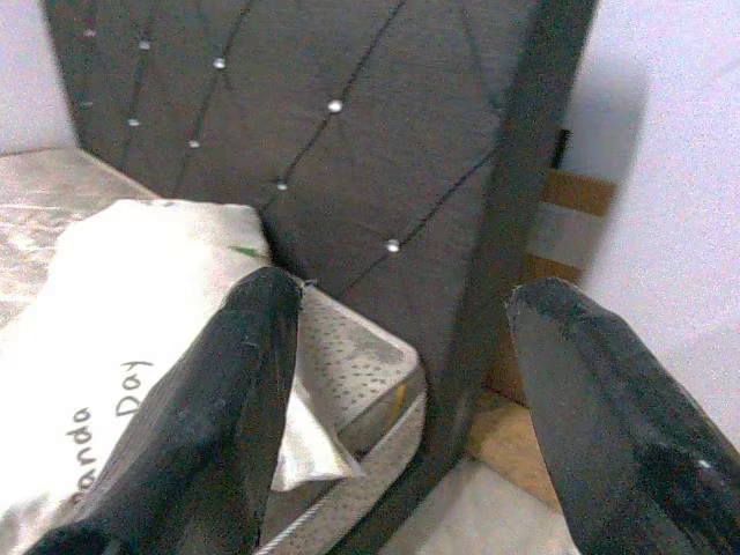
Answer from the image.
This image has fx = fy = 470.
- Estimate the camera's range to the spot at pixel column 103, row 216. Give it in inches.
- About 30.9 in from the camera.
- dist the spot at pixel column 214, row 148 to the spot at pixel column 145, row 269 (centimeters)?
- About 41.5 cm apart.
